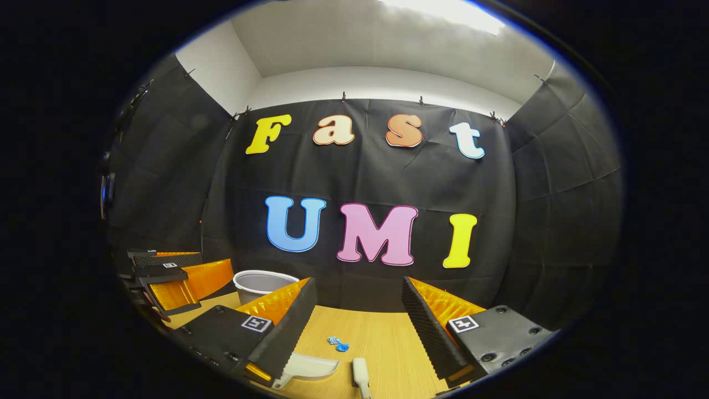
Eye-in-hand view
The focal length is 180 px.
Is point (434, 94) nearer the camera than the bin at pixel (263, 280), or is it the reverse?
The bin at pixel (263, 280).
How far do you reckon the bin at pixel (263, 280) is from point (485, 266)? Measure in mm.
About 451 millimeters.
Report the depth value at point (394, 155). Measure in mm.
About 351 millimeters.
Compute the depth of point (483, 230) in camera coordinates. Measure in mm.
About 310 millimeters.
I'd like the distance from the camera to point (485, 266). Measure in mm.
About 296 millimeters.
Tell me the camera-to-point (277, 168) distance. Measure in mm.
About 346 millimeters.
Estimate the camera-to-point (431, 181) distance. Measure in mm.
About 334 millimeters.
